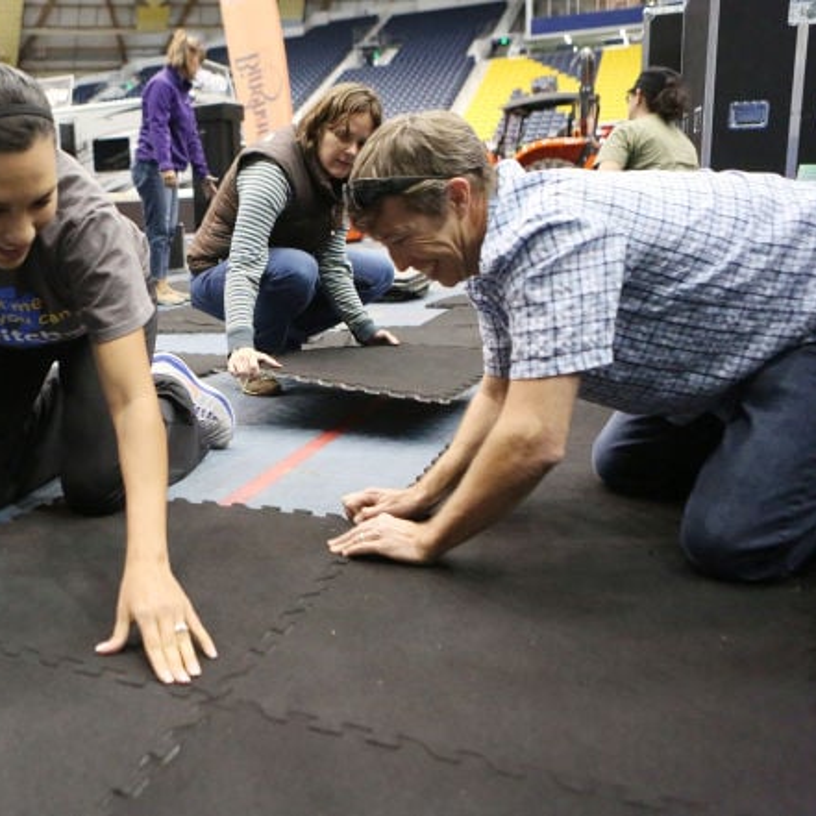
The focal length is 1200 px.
[request] Determine the distance from the woman in striped shirt @ (291, 243) to the black foam floor mat @ (82, 578). A rough figure will do. Tell me briefly.
[reply] Around 1.4 m, point to point.
[request] Please report the distance between the lens and the black foam floor mat @ (82, 578). A rough figure will do. Tell me briefly.
[reply] 2.0 m from the camera.
[request] whats closer to the camera pixel (733, 17) or the woman in striped shirt @ (291, 243)
Tell me briefly.
[reply] The woman in striped shirt @ (291, 243) sits closer.
[request] What depth would a depth sensor at the camera report for pixel (21, 113)? A rough figure will do. Tell me briefly.
[reply] Estimated at 1.7 m.
[request] distance from pixel (12, 618) to pixel (644, 600)? A rough figure will do. Tell me briefly.
[reply] Around 1.0 m, point to point.
[request] How far off is pixel (12, 618) from whoever took this picture? A rough figure will do. Tell me briefly.
[reply] Approximately 1.9 m.
